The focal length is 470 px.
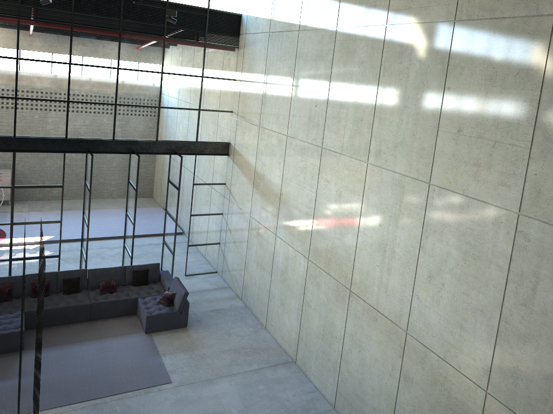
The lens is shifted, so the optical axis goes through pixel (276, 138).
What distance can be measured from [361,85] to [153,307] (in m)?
6.76

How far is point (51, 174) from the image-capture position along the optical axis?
1127 centimetres

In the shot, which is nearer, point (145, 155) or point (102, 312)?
point (102, 312)

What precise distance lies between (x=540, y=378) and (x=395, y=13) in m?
5.28

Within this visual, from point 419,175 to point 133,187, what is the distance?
7.67 meters

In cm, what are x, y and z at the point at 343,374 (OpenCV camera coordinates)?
(118, 420, 838)

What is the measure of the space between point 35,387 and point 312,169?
19.1 feet

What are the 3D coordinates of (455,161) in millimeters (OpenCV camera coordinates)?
(2407, 325, 6373)

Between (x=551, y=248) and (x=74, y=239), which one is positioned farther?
(x=74, y=239)

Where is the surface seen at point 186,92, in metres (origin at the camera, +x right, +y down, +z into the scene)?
(-2.37, -1.18, 12.47)

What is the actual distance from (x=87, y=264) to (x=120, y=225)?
3.17 meters

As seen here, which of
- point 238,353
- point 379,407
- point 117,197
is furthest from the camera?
point 117,197

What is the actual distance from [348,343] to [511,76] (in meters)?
5.30

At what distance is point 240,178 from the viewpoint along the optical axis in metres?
12.5

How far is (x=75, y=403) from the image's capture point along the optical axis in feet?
26.3

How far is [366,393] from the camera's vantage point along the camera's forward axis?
7.80m

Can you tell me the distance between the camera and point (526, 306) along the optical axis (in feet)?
17.8

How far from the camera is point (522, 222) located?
5.50 m

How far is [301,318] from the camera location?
9.67 m

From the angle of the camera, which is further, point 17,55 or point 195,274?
point 195,274

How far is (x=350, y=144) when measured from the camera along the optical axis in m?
8.40

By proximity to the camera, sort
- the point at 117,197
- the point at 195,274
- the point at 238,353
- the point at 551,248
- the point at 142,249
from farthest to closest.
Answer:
the point at 117,197, the point at 142,249, the point at 195,274, the point at 238,353, the point at 551,248

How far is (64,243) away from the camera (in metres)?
14.7
